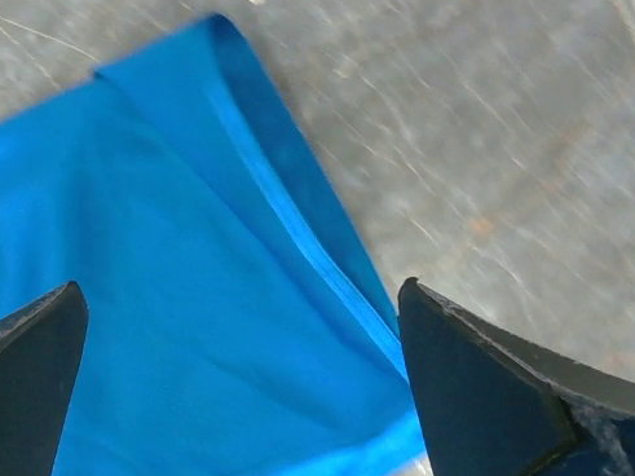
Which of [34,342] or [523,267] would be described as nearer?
[34,342]

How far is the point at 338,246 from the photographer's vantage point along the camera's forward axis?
0.900 ft

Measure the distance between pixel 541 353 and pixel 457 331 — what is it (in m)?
0.016

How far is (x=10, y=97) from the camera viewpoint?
0.263 metres

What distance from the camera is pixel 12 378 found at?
0.096 m

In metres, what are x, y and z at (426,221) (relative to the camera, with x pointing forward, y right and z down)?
(0.280, 0.051, -0.008)

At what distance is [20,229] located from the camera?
26.8cm

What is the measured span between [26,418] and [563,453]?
9.2cm

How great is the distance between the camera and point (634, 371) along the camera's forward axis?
0.292m

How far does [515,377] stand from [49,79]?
25.8 cm

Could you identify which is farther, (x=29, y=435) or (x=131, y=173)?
(x=131, y=173)

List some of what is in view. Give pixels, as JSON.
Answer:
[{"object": "napkin", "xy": [89, 282]}]

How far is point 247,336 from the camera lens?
278mm

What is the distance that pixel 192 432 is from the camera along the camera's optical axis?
280mm

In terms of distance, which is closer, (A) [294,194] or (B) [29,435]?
(B) [29,435]

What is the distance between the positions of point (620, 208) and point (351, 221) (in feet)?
0.417

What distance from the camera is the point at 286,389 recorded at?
28.1 cm

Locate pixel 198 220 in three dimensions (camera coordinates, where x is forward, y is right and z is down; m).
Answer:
(0.272, -0.059, -0.009)
